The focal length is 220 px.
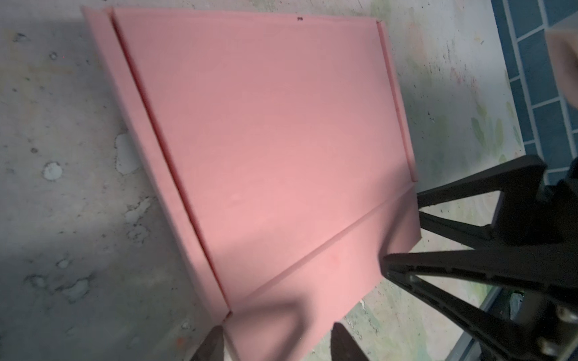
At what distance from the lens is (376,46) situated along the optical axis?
15.3cm

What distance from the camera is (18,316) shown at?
0.08m

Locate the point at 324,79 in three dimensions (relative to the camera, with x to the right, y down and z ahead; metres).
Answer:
(0.018, -0.049, 0.125)

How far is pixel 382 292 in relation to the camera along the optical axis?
0.19 m

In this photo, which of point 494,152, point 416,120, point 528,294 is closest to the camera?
point 528,294

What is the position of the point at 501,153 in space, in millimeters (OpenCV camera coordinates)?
(345, -38, 395)

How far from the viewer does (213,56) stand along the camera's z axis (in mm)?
93

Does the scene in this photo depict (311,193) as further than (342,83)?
No

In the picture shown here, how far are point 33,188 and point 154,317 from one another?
72 mm

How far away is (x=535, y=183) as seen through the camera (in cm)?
14.0

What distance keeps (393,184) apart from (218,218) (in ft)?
0.37

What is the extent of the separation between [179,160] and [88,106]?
6.3cm

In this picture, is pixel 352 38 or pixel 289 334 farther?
pixel 352 38

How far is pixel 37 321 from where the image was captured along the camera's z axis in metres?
0.08

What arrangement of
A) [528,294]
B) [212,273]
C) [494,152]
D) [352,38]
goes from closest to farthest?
[212,273] → [528,294] → [352,38] → [494,152]

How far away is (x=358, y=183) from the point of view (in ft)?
0.42

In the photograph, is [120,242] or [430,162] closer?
[120,242]

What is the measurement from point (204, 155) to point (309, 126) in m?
0.05

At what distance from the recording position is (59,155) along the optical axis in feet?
0.30

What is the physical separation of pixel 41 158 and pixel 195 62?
75mm

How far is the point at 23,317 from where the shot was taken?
76 millimetres

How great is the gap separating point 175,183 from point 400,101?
0.491ft

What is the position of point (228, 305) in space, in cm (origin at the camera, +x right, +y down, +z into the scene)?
(-2.4, 4.6, 8.3)
